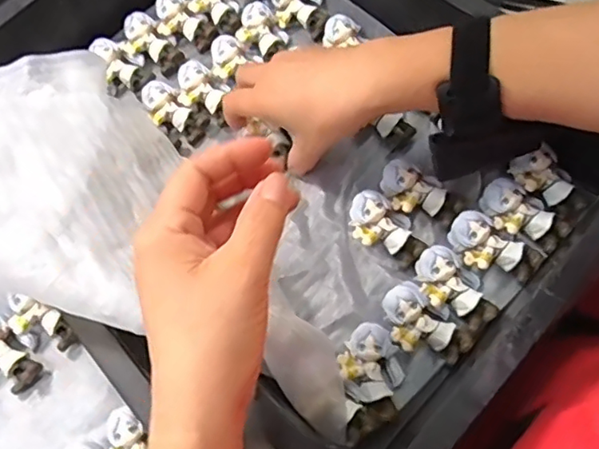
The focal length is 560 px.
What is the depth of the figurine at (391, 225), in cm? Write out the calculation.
Edges: (352, 201), (418, 258)
Physical span ≈ 6.6 cm
Span in pixels = √((418 − 352)² + (258 − 201)²) = 87 px
Distance from the camera = focal length × physical span ÷ span in pixels = 560 × 6.6 ÷ 87 = 42.5 cm
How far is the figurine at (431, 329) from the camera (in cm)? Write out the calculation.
Edges: (394, 287), (454, 363)
Physical span ≈ 6.6 cm
Span in pixels = √((454 − 394)² + (363 − 287)²) = 97 px
Distance from the camera = focal length × physical span ÷ span in pixels = 560 × 6.6 ÷ 97 = 38.1 cm
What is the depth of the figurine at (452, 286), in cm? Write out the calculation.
Edges: (438, 245), (438, 312)
Physical span ≈ 4.8 cm
Span in pixels = 312 − 245 = 67 px
Distance from the camera = focal length × physical span ÷ span in pixels = 560 × 4.8 ÷ 67 = 40.1 cm
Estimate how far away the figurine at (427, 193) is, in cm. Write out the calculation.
Edges: (382, 173), (453, 220)
Physical span ≈ 6.6 cm
Span in pixels = √((453 − 382)² + (220 − 173)²) = 85 px
Distance from the camera = focal length × physical span ÷ span in pixels = 560 × 6.6 ÷ 85 = 43.5 cm
